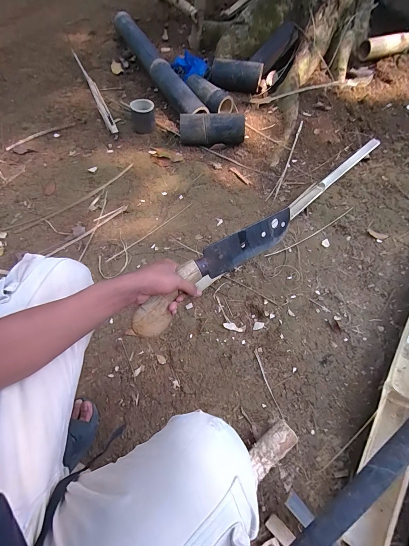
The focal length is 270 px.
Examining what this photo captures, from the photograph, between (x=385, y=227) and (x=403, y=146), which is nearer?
(x=385, y=227)

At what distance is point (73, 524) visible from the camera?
12.51 inches

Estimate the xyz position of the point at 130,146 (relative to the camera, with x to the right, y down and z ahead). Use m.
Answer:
(-0.290, -0.497, 1.060)

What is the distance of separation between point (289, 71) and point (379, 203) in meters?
0.694

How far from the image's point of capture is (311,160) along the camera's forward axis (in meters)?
1.013

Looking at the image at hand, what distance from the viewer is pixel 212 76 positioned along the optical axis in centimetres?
120.2

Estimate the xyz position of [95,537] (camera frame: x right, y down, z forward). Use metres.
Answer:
(-0.116, 0.281, 0.286)

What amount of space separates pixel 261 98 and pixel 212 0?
0.955 m

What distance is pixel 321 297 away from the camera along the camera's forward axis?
768mm

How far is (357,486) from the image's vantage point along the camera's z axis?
362 mm

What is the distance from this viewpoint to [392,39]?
3.641 ft

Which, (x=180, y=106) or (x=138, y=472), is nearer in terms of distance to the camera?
(x=138, y=472)

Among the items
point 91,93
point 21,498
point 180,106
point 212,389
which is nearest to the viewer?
point 21,498

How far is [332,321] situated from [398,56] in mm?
1211

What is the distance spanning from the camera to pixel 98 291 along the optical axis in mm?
397

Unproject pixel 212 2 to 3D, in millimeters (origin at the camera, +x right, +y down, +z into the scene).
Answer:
(46, -1595, 1583)

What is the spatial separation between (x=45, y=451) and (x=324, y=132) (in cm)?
126.0

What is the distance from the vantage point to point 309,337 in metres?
0.731

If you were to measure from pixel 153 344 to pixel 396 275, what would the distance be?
0.721m

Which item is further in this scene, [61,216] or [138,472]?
[61,216]

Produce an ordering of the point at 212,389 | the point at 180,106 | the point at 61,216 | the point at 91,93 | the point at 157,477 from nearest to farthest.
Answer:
1. the point at 157,477
2. the point at 212,389
3. the point at 61,216
4. the point at 180,106
5. the point at 91,93

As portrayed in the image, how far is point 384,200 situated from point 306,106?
0.510m

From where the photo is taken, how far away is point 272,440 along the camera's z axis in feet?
1.942
